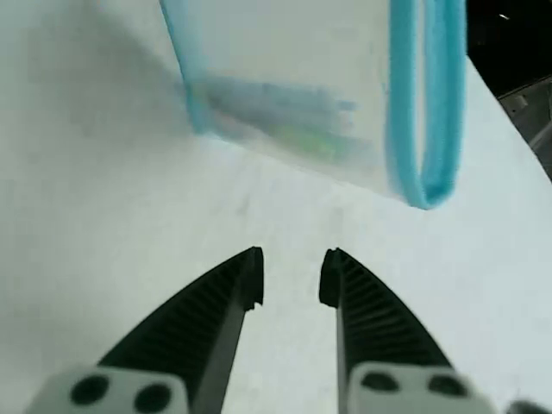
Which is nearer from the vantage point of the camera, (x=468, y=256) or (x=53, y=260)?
(x=53, y=260)

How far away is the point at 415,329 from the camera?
9.5cm

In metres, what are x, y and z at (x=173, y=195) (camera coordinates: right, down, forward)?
(-0.090, -0.010, 0.318)

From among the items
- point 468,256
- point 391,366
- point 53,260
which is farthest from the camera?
point 468,256

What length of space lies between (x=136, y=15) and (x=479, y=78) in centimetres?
38.3

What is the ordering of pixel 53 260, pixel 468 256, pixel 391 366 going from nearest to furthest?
pixel 391 366, pixel 53 260, pixel 468 256

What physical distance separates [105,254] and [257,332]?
13.5 cm

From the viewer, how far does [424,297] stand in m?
0.391

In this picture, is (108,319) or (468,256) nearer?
(108,319)

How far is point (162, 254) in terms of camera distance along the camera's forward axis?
30.8 centimetres

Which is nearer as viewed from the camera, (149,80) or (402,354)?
(402,354)

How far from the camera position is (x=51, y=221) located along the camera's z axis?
0.286 metres

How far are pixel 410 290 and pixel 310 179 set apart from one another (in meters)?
0.149

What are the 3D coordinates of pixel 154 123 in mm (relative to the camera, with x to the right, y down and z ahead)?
(-107, -69, 322)

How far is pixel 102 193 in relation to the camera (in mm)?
300

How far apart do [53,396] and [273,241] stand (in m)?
0.278

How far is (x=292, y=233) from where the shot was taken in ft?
1.149

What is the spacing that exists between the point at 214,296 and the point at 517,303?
440 millimetres

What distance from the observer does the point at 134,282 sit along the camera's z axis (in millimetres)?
298

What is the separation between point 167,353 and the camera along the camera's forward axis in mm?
84

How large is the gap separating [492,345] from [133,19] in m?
0.468

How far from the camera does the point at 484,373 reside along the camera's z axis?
0.402 metres

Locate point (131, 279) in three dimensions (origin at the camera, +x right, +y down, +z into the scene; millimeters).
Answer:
(-116, 55, 298)
